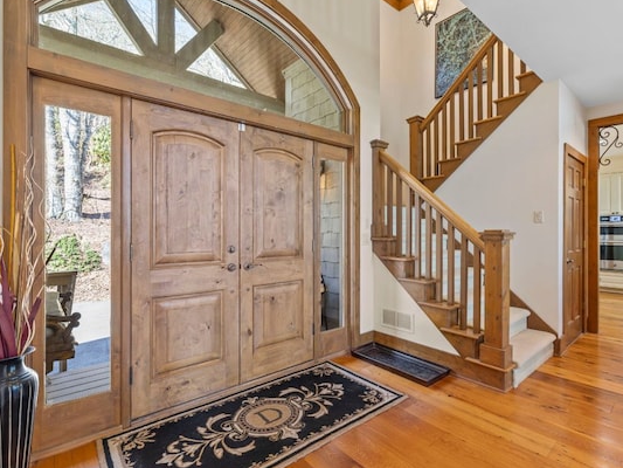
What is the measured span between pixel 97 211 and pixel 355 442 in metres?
2.01

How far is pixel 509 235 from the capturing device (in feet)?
8.10

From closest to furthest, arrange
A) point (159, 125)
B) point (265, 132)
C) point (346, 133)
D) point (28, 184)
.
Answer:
point (28, 184) → point (159, 125) → point (265, 132) → point (346, 133)

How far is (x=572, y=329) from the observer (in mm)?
3472

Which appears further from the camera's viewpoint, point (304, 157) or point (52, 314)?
point (304, 157)

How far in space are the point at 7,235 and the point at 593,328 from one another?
5382mm

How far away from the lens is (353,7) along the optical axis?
130 inches

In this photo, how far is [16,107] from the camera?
5.83 feet

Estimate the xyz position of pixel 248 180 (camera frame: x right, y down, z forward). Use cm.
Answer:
(-47, -41, 261)

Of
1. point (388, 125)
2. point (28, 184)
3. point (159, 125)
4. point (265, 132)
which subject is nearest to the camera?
point (28, 184)

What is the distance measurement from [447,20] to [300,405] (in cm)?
581

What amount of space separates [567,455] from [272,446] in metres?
1.60

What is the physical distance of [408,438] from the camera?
193cm

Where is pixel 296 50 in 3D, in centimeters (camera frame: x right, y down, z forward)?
(-12, -160, 296)

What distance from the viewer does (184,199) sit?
2334 millimetres

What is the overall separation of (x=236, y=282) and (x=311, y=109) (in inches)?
66.2

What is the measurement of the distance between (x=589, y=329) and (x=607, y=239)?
141 inches

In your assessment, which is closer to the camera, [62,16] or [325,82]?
[62,16]

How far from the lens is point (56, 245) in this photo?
77.0 inches

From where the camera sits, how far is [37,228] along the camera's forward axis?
6.21ft

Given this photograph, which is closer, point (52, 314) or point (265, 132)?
point (52, 314)

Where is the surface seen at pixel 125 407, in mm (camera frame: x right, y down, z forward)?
(-1108, 1042, 2105)

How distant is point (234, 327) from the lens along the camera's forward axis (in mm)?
2546
